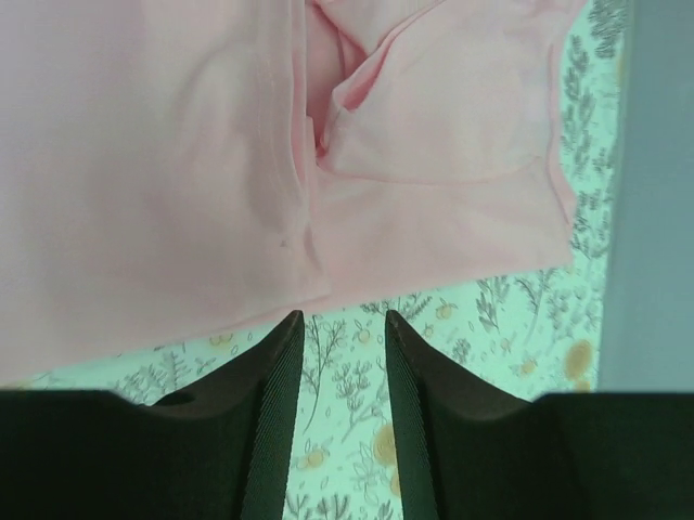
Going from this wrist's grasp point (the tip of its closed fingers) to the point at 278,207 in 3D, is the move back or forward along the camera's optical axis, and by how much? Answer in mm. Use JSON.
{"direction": "forward", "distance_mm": 100}

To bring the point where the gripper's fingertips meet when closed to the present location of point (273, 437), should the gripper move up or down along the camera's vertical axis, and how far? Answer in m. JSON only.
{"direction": "down", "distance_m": 0.020}

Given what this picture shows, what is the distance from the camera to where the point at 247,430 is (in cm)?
7.2

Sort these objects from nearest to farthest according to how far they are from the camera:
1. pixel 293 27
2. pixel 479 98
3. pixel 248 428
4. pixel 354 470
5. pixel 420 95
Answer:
pixel 248 428 < pixel 293 27 < pixel 420 95 < pixel 479 98 < pixel 354 470

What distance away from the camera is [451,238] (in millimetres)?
305

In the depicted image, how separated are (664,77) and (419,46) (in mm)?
229

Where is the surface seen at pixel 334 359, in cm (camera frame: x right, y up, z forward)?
(-0.9, -6.4, 28.8)

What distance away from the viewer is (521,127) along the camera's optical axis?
30.9 centimetres

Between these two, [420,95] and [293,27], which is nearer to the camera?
[293,27]

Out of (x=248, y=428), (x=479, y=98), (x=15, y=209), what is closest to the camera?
(x=248, y=428)

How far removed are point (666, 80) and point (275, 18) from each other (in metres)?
0.318

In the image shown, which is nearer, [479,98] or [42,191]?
[42,191]

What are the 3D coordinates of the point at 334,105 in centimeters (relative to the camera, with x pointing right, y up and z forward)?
(-0.7, 9.2, 24.5)

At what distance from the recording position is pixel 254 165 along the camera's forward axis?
0.238m

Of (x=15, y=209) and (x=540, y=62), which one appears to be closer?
(x=15, y=209)

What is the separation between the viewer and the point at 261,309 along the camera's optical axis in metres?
0.258

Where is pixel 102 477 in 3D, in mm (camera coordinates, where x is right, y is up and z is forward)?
(-21, -18, 36)

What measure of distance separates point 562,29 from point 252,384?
1.139 feet

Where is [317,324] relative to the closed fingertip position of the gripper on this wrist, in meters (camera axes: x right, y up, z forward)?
(-0.018, -0.020, 0.128)

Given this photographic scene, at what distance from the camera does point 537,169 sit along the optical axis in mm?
324

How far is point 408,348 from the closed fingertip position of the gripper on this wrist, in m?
0.044

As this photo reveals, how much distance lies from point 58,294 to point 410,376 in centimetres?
19.9

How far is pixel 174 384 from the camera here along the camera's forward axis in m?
0.246

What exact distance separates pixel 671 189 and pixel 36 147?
445 millimetres

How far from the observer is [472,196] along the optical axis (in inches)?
11.94

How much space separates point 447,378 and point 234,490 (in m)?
0.045

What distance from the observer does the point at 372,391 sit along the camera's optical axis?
30.8cm
